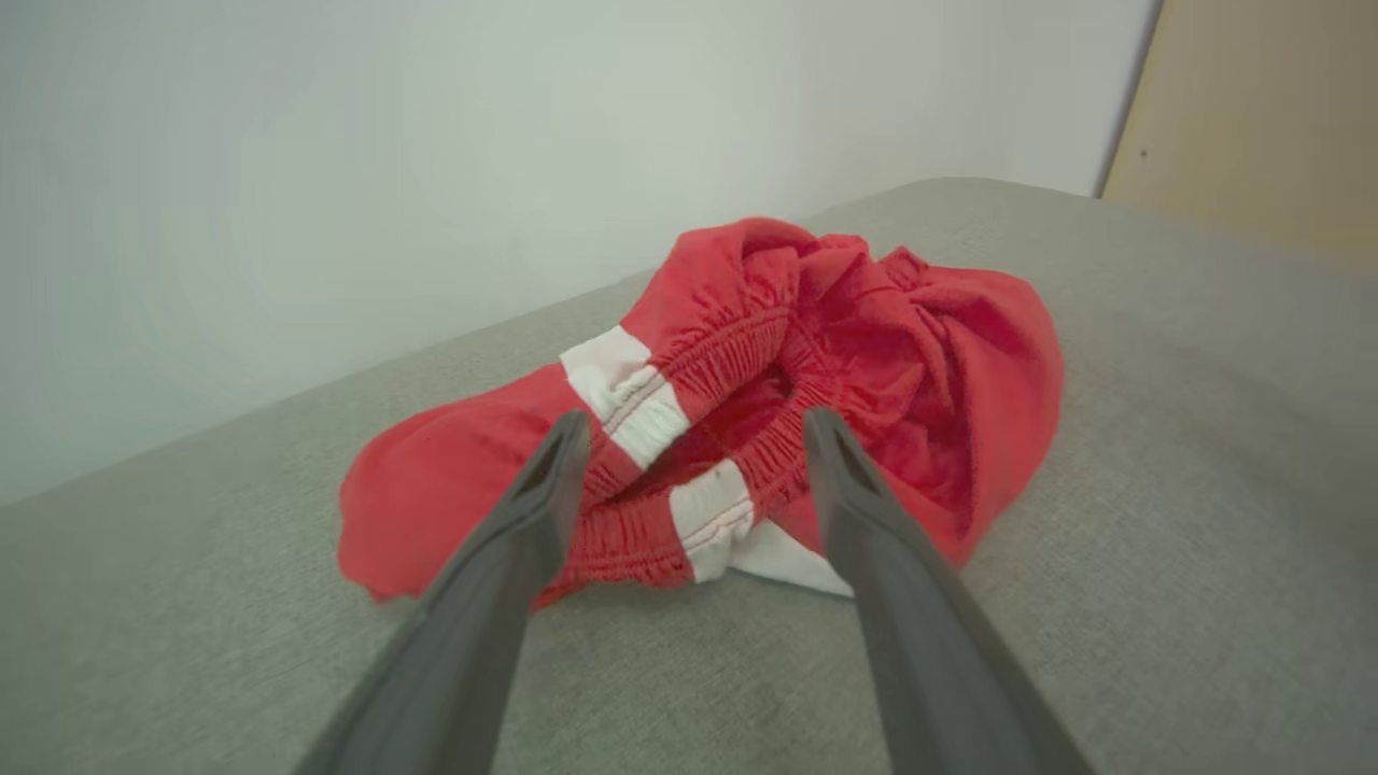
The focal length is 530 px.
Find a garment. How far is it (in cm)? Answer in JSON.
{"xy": [916, 355], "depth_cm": 18.8}
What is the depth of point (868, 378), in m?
0.189
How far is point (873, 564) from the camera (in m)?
0.075
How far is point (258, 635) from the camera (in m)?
0.153
